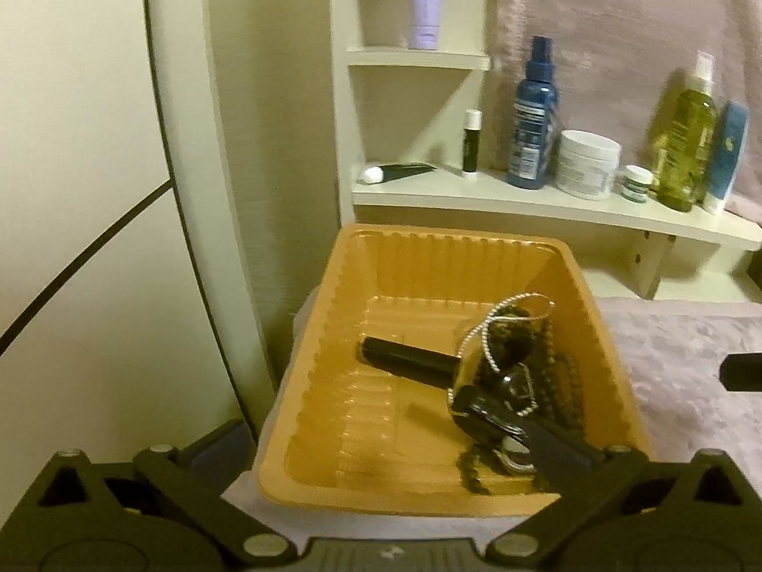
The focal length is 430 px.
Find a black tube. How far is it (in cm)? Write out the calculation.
Pixel: (402, 356)
Opposite edges: (360, 351), (456, 374)
Apparent size = √((456 − 360)² + (374 − 351)²) = 99 px
Physical size ≈ 7.6 cm
Depth = focal length × physical size / apparent size = 430 × 7.6 / 99 = 33.0 cm
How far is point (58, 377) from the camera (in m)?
0.268
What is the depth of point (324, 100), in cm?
40.8
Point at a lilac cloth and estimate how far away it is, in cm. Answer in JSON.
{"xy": [711, 366], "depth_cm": 33.2}
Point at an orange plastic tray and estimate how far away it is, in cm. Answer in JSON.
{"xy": [449, 237], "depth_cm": 37.3}
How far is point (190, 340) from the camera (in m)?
0.488
